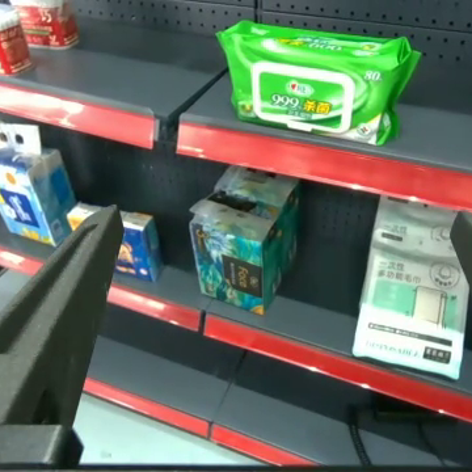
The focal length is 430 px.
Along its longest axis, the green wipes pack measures 19 cm.
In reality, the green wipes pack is 11 cm wide.
